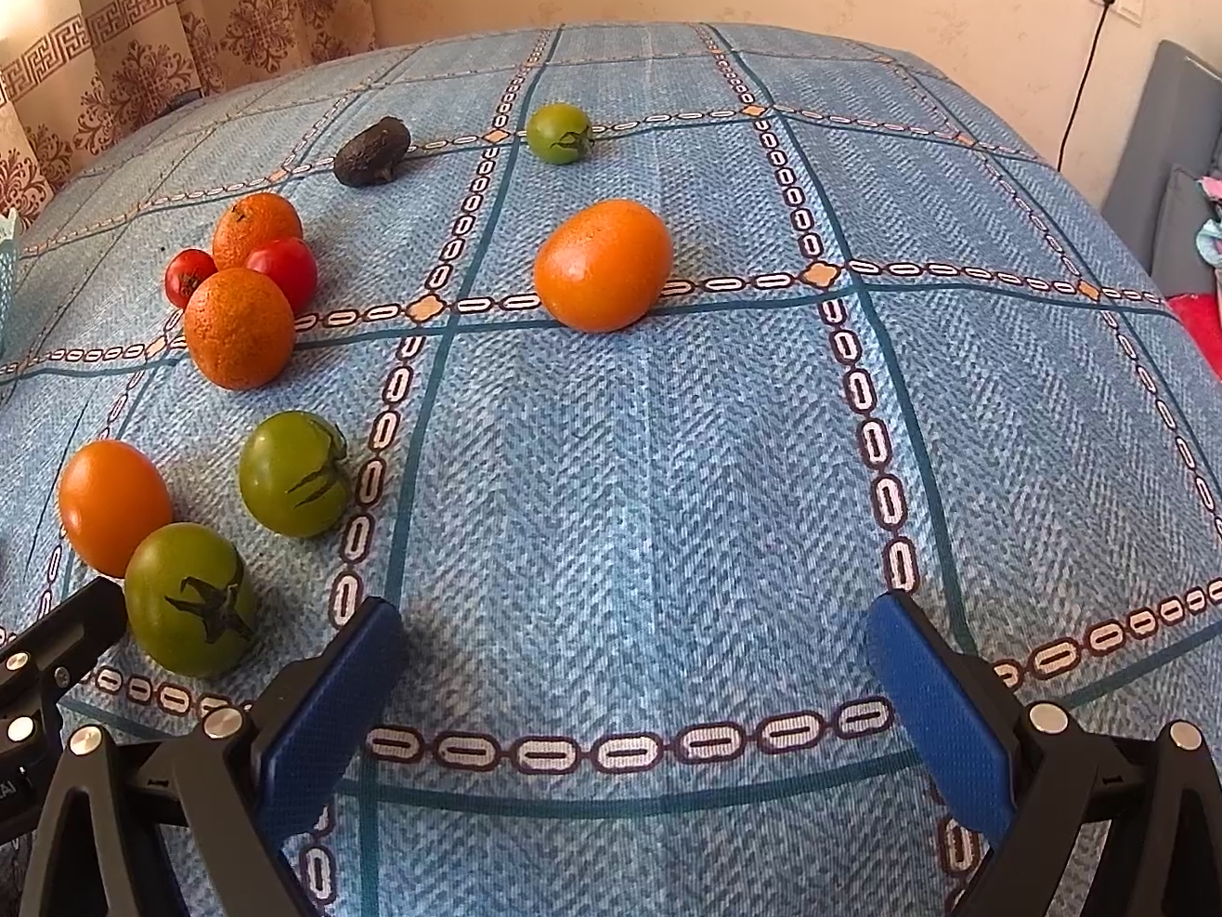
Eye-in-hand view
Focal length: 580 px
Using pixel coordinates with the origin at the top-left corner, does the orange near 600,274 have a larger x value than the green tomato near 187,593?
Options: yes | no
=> yes
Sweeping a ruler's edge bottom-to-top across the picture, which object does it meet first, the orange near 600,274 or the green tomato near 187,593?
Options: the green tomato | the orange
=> the green tomato
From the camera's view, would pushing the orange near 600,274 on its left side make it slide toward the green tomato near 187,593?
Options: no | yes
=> no
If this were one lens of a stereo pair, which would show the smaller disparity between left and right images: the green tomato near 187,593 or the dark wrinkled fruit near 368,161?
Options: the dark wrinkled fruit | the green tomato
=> the dark wrinkled fruit
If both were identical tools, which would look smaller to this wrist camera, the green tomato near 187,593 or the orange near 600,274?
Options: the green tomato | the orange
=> the orange
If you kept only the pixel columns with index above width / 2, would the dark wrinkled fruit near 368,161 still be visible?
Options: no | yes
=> no
